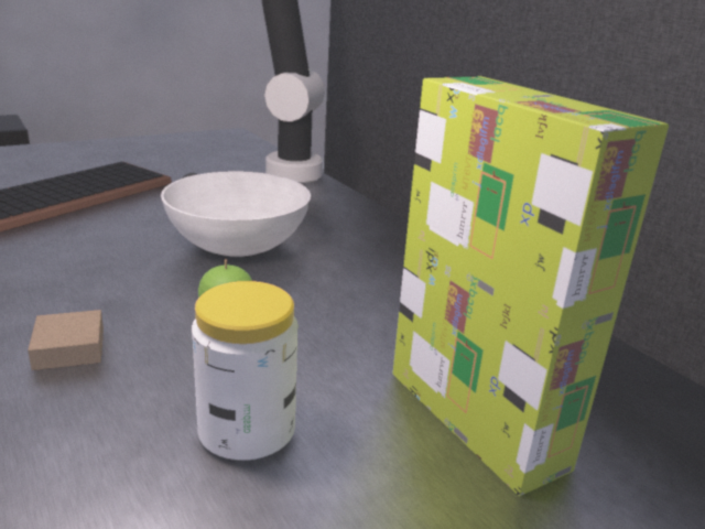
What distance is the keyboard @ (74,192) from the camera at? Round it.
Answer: 97 cm
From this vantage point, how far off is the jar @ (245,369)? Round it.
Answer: 45 cm
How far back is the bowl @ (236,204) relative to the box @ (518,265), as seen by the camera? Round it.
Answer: 49 cm
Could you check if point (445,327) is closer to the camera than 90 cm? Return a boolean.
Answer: true
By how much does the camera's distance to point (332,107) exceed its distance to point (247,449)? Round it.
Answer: 108 cm
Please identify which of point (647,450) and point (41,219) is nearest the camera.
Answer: point (647,450)
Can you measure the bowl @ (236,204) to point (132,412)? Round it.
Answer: 45 cm
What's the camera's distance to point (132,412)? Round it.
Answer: 54 cm
